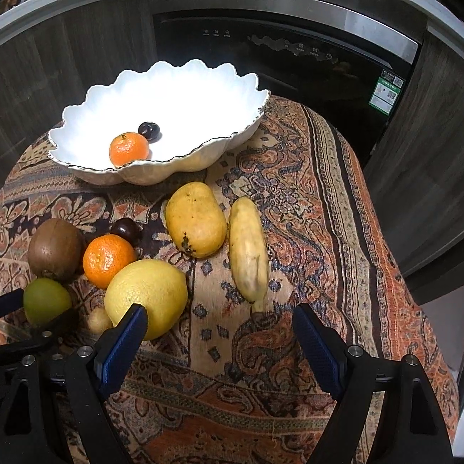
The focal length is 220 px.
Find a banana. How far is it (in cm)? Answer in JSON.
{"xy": [247, 245], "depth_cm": 16.6}
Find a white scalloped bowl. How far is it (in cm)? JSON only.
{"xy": [205, 110], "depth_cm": 27.9}
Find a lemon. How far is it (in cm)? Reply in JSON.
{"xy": [151, 284], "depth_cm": 12.8}
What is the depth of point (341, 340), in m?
0.076
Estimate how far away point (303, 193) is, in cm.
22.0
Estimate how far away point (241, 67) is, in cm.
36.3
